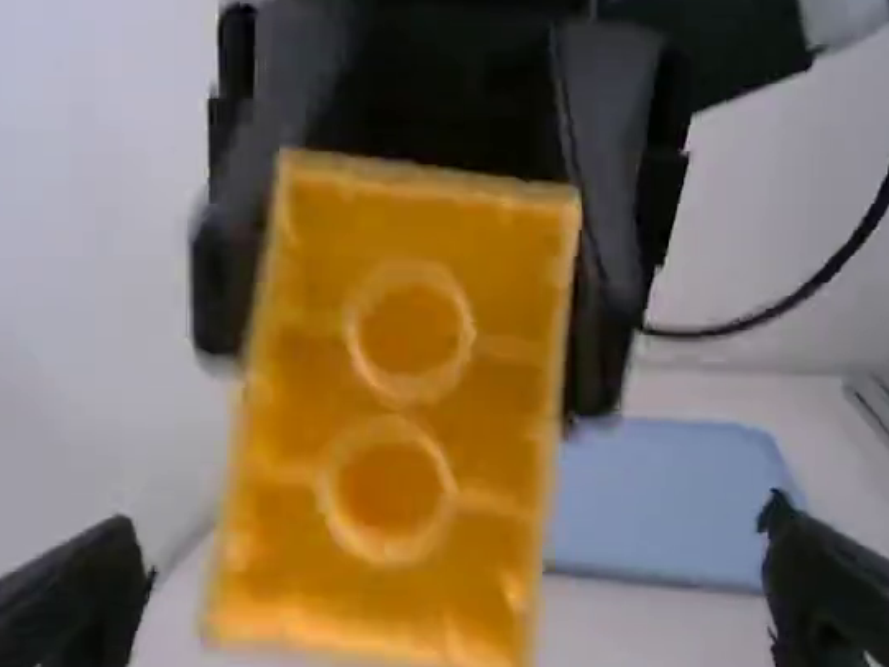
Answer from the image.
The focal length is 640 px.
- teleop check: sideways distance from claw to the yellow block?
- About 6 mm left.
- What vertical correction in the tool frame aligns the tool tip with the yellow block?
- 35 mm up in the wrist view.
